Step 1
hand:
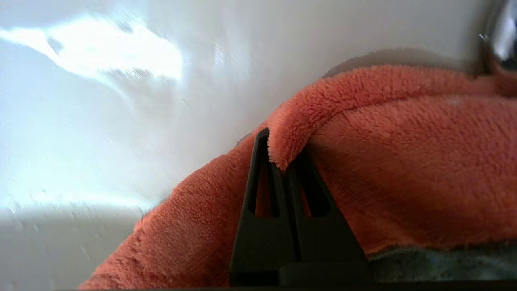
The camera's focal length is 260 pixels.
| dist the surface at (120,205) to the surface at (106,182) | 0.02 meters |
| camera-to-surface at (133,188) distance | 0.17 meters |
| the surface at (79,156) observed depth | 0.18 meters |
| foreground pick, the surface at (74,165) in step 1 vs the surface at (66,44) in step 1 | the surface at (66,44) in step 1 |
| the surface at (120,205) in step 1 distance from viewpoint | 0.18 meters |
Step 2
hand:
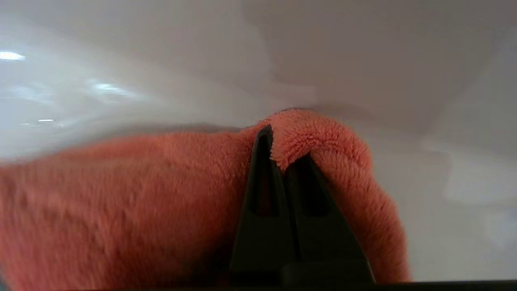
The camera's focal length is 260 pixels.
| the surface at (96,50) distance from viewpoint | 0.12 meters |
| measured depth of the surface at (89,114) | 0.12 meters |
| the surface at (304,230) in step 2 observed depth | 0.07 meters |
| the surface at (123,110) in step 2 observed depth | 0.12 meters |
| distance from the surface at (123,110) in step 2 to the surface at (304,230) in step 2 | 0.10 meters |
